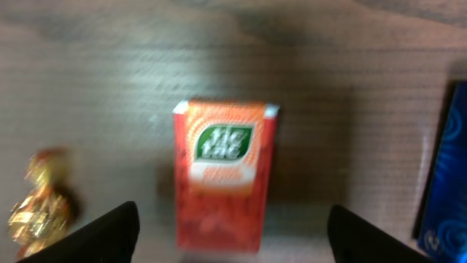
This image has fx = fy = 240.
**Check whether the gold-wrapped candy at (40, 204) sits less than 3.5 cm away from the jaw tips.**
No.

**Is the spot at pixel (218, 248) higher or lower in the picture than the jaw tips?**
The spot at pixel (218, 248) is lower in the picture.

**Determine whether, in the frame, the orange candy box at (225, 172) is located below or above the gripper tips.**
In the frame, the orange candy box at (225, 172) is above the gripper tips.

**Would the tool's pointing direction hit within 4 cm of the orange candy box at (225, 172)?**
Yes.

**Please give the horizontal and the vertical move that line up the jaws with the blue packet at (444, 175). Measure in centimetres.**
Move the gripper 9 cm to the right and 1 cm up.

